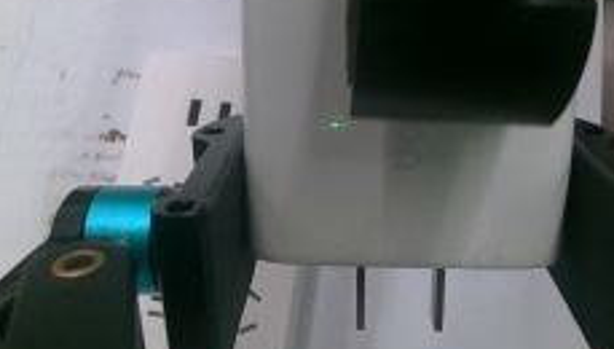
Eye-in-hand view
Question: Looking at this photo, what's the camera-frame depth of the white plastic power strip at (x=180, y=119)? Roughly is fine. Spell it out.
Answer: Twenty-six centimetres

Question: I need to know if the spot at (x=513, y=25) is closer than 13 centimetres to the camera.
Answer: Yes

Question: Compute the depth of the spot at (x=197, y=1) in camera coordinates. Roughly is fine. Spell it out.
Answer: Thirty-one centimetres

